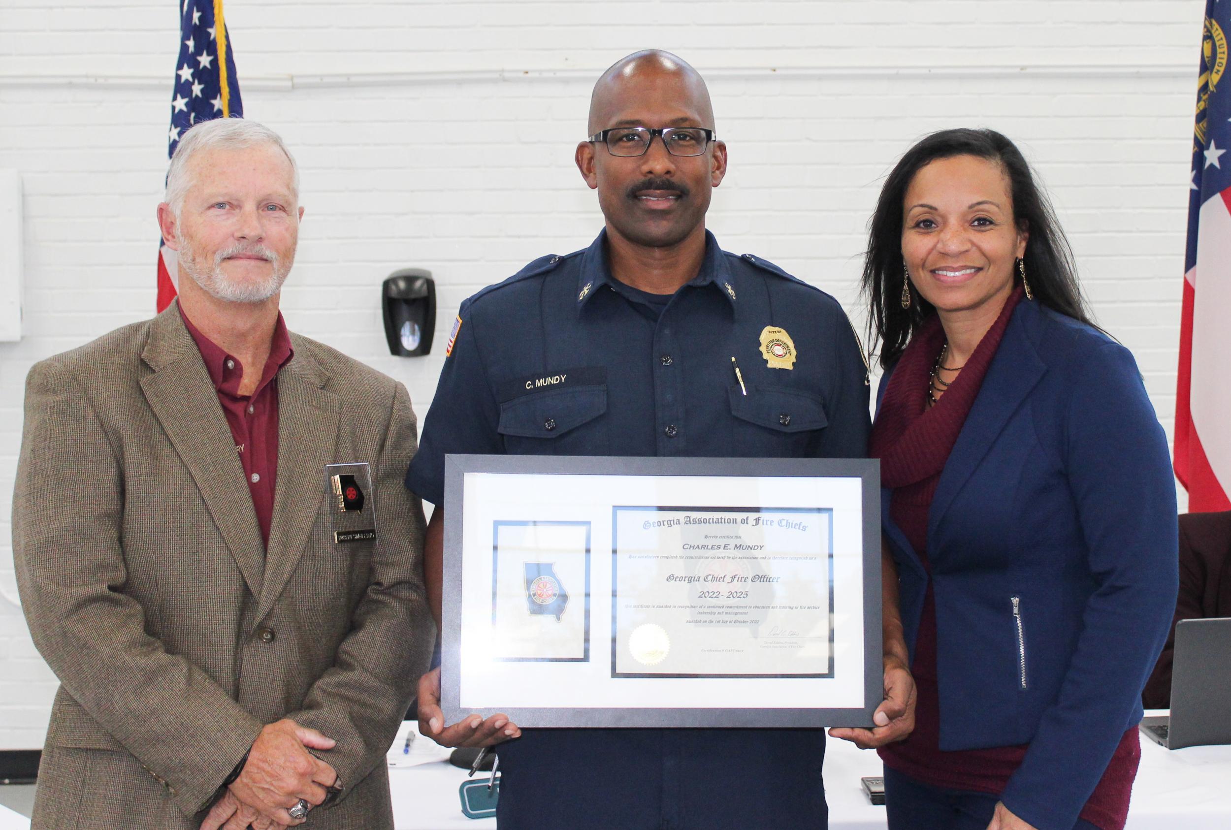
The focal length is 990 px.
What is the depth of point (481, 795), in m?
2.010
